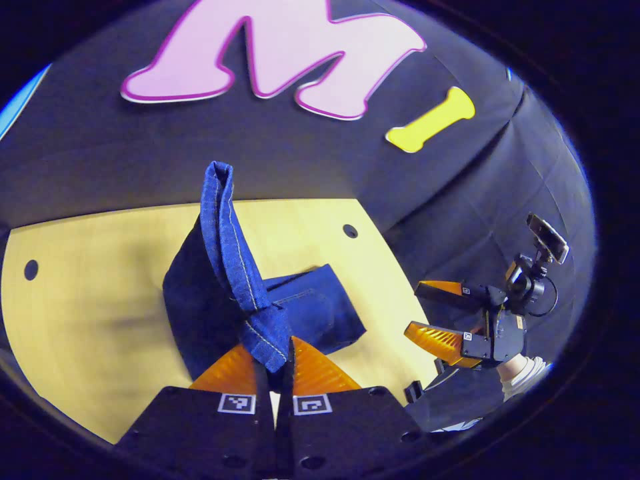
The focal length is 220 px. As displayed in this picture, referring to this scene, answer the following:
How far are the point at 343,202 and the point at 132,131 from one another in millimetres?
628

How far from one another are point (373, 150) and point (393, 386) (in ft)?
2.057

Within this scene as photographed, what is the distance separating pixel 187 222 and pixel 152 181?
0.501 feet

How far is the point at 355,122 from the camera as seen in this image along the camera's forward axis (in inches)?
12.55

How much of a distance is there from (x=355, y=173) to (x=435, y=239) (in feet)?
1.722

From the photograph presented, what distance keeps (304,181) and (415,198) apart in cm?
50.5

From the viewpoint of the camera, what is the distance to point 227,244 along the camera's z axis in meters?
0.101

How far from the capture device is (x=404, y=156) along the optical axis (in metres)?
0.499

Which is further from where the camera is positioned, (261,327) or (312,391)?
(261,327)

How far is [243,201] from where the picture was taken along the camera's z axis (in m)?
0.495

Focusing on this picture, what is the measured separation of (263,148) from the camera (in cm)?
30.5

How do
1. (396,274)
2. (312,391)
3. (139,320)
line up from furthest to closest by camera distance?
(396,274), (139,320), (312,391)

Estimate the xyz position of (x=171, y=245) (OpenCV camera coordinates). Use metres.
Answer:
(-0.289, 0.010, 0.344)

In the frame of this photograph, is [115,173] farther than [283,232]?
No

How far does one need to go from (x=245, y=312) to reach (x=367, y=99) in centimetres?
36.4

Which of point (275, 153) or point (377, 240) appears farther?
point (377, 240)

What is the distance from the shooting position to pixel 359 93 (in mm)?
249

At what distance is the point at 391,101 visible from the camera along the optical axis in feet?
0.943

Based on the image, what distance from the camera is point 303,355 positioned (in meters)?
0.098

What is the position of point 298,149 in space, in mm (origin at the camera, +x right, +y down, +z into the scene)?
(-31, -182, 344)

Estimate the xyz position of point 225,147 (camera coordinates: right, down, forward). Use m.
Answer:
(-0.133, -0.159, 0.267)

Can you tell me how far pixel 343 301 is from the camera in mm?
442

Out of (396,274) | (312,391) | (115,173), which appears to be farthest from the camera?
(396,274)
